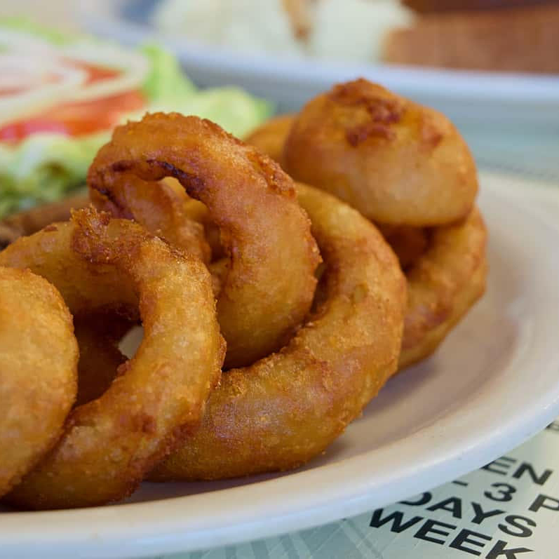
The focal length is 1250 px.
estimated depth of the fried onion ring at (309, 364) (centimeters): 31.5
